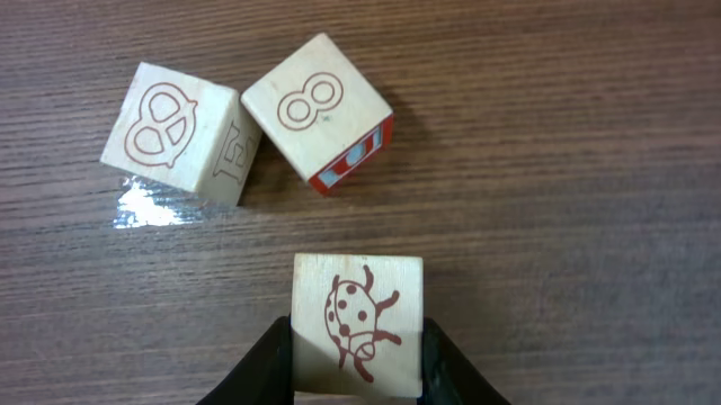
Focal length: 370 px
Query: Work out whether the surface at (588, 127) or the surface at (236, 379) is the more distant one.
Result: The surface at (588, 127)
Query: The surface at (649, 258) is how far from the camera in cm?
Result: 11.8cm
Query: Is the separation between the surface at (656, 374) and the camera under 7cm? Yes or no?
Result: No
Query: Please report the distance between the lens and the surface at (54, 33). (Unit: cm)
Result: 13.7cm
